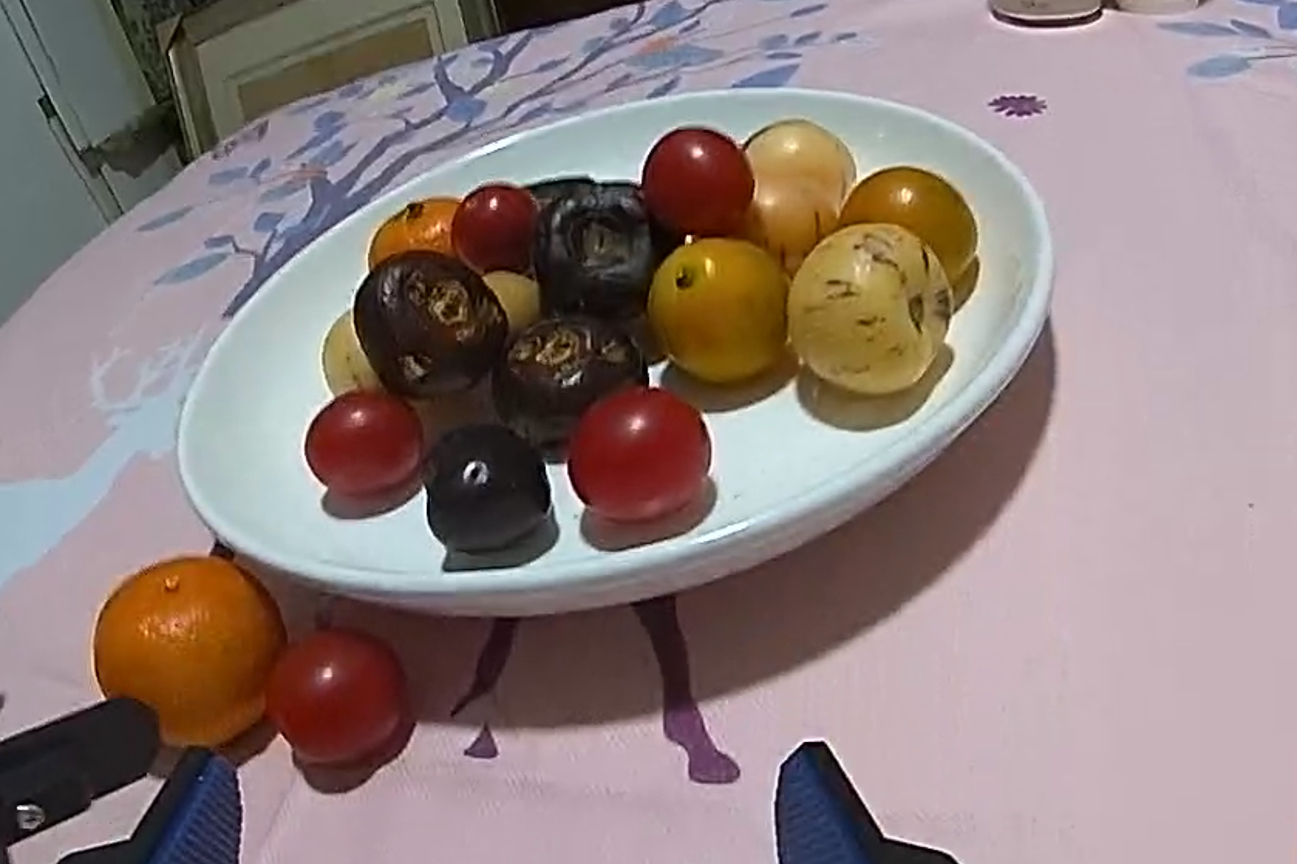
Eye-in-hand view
Question: Determine whether the red tomato at 639,456 is narrower than 2 cm.
(1) No (2) Yes
Answer: (1) No

Question: distance the orange at 192,631 and the red tomato at 639,456
(1) 22.4 cm (2) 10.5 cm (3) 101.4 cm (4) 47.6 cm
Answer: (2) 10.5 cm

Question: How much distance separates the camera from the orange at 192,631?
(1) 20.3 cm (2) 38.1 cm
Answer: (1) 20.3 cm

